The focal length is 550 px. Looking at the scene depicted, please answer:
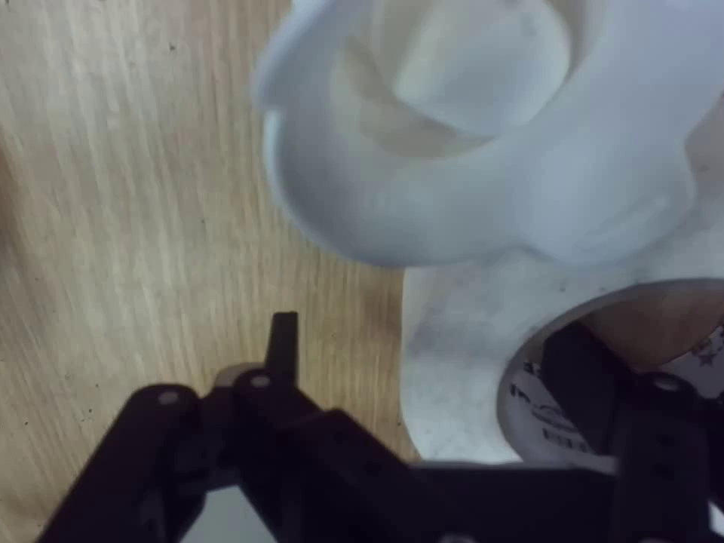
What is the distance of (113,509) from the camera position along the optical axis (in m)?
0.080

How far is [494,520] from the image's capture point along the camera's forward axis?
0.085 metres

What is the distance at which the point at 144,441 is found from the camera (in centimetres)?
9.6

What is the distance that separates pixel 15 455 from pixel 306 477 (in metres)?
0.277

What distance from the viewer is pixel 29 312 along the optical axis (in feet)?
0.753

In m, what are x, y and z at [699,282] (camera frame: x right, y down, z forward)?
(0.071, 0.002, 0.121)

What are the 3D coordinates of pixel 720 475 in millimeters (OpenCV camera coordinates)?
(75, 43, 121)

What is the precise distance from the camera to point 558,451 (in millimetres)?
177

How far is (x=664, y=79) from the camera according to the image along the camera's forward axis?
0.093 m

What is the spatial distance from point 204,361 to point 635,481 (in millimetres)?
184

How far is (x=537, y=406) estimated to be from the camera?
19.0cm

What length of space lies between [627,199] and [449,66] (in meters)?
0.042

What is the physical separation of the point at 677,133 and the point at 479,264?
0.044 meters

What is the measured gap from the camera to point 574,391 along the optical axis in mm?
151

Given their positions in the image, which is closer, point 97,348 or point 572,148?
point 572,148

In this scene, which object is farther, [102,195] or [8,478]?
[8,478]

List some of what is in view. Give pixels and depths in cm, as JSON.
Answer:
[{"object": "white dish", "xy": [385, 211], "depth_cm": 11.3}]

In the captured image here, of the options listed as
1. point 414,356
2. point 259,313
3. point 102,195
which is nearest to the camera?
point 414,356
